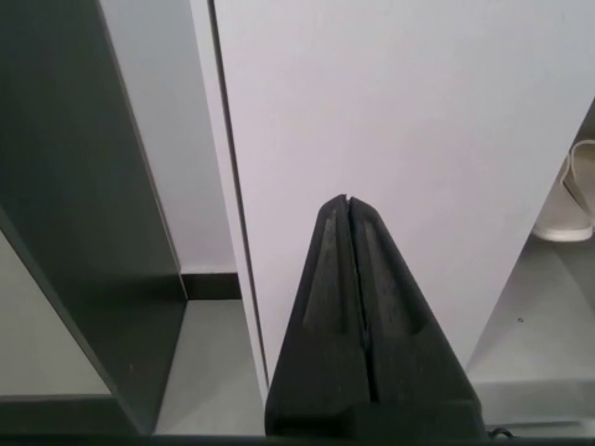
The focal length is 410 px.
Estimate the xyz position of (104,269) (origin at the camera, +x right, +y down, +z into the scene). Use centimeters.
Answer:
(-22.3, 5.4, 48.4)

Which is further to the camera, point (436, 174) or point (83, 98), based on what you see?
point (83, 98)

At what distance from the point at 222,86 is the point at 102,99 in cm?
28.8

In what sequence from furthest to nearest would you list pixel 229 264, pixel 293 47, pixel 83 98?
1. pixel 229 264
2. pixel 83 98
3. pixel 293 47

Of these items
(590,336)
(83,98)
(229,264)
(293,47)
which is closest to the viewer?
(293,47)

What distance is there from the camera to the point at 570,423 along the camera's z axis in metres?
0.601

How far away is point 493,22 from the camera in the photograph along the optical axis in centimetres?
23.0

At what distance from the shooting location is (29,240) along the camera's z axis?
1.172ft

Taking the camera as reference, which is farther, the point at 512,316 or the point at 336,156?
the point at 512,316

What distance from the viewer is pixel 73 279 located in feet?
1.385

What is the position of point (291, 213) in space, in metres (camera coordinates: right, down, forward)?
(-0.005, -0.007, 0.322)

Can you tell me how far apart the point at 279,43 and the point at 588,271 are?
0.585 m

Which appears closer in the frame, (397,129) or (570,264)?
(397,129)

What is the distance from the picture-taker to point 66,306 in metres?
0.408

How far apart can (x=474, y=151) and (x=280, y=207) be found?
0.477 feet

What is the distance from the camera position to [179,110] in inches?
21.95

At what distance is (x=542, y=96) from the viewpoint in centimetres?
25.7

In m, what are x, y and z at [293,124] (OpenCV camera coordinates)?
(-0.003, -0.065, 0.272)

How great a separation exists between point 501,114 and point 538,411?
519 mm

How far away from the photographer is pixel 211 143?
587mm

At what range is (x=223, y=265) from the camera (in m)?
0.748

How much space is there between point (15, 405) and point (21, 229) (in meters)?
0.347

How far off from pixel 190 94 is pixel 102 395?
397 millimetres
